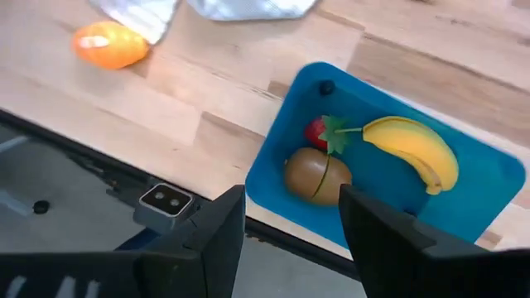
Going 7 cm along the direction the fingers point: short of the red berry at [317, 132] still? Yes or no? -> yes
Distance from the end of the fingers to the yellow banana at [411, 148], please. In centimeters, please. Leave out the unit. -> 16.7
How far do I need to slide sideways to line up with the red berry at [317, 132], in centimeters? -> right by 3.2
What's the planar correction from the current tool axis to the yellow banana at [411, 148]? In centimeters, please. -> right by 11.2, down by 2.6
